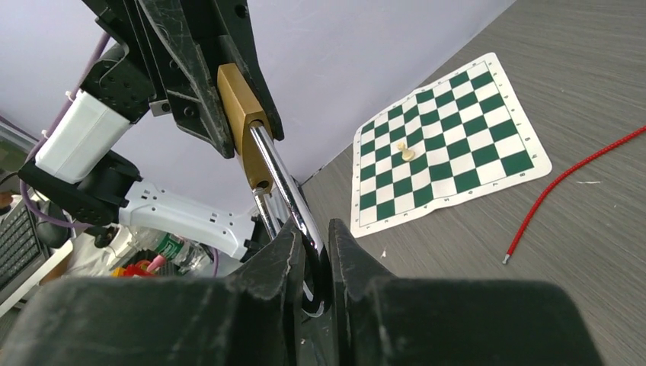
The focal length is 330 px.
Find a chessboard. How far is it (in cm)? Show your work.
Pixel: (458, 122)
Edges: (352, 196), (522, 111)
Apparent size = √((522 - 352)² + (196 - 111)²) = 190 px
Real size ≈ 33.3 cm
Distance from the camera = focal length × real size / apparent size = 330 × 33.3 / 190 = 57.8 cm
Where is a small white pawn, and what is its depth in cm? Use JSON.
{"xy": [407, 152], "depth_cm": 63.9}
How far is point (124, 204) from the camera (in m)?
0.468
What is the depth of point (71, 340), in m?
0.030
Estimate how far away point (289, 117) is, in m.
0.793
